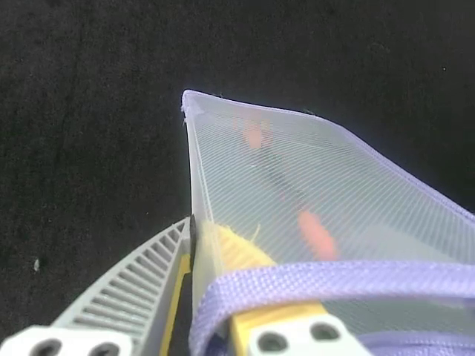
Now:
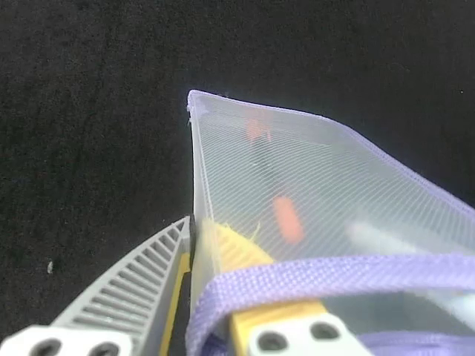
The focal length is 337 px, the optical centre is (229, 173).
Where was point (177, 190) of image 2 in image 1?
[159, 183]
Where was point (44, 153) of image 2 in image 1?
[23, 154]
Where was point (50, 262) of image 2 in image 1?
[36, 260]
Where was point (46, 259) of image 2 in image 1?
[32, 257]
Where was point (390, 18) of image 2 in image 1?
out of view
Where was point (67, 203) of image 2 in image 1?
[49, 202]
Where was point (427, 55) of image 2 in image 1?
[406, 35]
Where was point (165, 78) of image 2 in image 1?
[141, 72]
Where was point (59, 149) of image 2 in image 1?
[39, 148]
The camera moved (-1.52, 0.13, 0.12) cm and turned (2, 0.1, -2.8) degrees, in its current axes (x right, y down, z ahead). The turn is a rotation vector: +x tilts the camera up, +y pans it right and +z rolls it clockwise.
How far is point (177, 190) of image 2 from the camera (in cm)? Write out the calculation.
Same point in image 1: (159, 183)
Lens distortion: small
Without the rotation = (159, 183) rotated by (-2, -0.1, 2.8) degrees = (158, 191)
Disparity in x = 158 - 177 = -19 px
Pixels from centre = 158 - 229 = -71 px
Depth = (focal length · move right - pixels from centre · move ahead) / disparity = (337 · (-1.52) - (-71) · 0.12) / (-19) = (-512.24 - (-8.52)) / (-19) = -503.72 / (-19) = 26.5 cm
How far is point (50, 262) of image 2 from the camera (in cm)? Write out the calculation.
Same point in image 1: (36, 260)
Lens distortion: small
Without the rotation = (36, 260) rotated by (-2, -0.1, 2.8) degrees = (29, 263)
Disparity in x = 29 - 50 = -21 px
Pixels from centre = 29 - 229 = -200 px
Depth = (focal length · move right - pixels from centre · move ahead) / disparity = (337 · (-1.52) - (-200) · 0.12) / (-21) = (-512.24 - (-24)) / (-21) = -488.24 / (-21) = 23.2 cm
